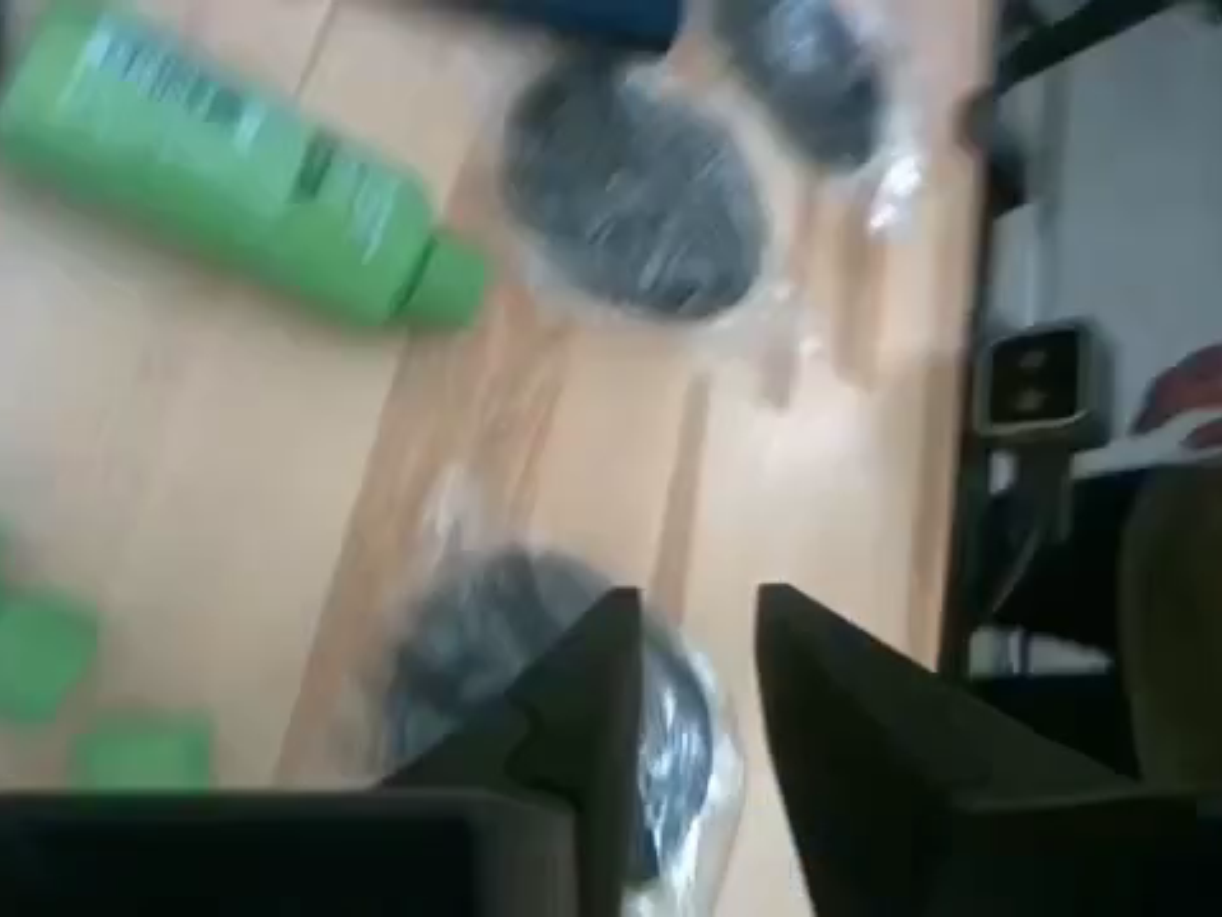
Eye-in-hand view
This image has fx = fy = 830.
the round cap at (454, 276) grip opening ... 1.5 cm
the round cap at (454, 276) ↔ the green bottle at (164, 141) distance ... 6.3 cm
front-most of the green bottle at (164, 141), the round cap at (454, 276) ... the green bottle
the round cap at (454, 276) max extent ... 2.1 cm
